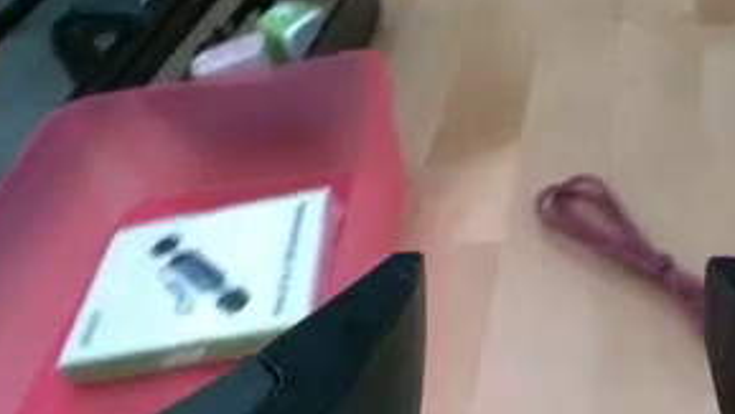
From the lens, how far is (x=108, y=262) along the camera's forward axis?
426 mm

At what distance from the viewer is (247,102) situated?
42.9 cm

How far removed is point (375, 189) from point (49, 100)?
2244mm

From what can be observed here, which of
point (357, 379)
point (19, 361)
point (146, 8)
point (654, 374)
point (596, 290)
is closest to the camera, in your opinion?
point (357, 379)

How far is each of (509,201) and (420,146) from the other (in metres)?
0.073

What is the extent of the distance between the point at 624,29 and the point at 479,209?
0.524 ft

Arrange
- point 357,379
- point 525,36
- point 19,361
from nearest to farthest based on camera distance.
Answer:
point 357,379, point 19,361, point 525,36

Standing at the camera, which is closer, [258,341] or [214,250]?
[258,341]

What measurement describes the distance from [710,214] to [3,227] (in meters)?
0.324

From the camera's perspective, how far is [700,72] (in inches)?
16.36

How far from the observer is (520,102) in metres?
0.446

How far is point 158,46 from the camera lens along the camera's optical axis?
0.585 meters

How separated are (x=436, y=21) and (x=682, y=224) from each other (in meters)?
0.248

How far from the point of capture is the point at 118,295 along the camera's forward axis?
0.405 meters

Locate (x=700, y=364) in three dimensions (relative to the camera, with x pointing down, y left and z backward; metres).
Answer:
(0.059, -0.124, -0.297)

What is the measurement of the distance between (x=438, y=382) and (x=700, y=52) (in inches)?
9.35

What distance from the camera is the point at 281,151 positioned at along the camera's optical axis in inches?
17.50

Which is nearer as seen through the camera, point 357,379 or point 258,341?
point 357,379

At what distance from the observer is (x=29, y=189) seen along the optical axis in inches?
16.78

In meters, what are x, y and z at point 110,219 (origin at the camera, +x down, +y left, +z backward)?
(0.006, 0.137, -0.468)

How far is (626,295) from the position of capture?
330 mm

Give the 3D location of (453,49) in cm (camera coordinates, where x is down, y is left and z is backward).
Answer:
(-9.8, -5.5, -50.6)

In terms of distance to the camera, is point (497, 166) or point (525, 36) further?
point (525, 36)
